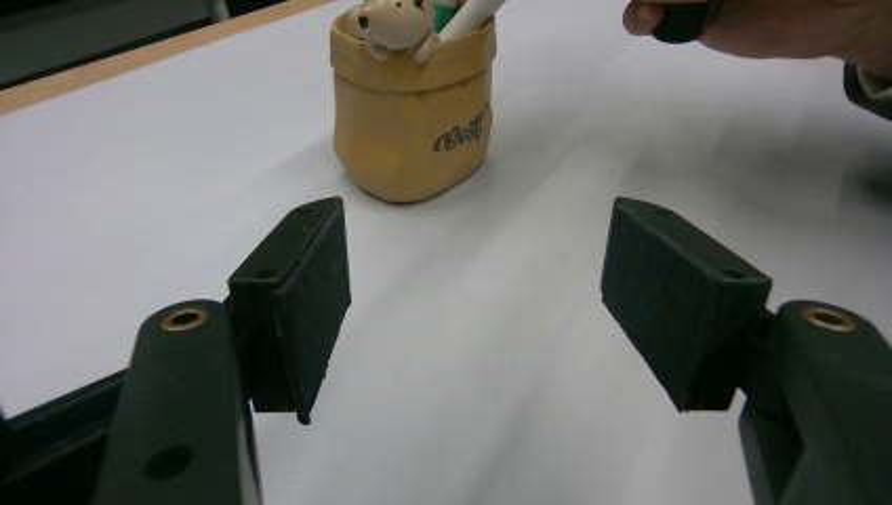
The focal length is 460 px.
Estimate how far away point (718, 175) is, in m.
0.253
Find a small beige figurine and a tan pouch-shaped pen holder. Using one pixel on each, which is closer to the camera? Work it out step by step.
Small beige figurine: pixel (390, 24), depth ≈ 16.9 cm
Tan pouch-shaped pen holder: pixel (411, 116), depth ≈ 20.4 cm
Comparison: 16.9 < 20.4
Closer: small beige figurine
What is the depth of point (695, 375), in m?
0.078
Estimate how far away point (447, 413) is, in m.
0.158
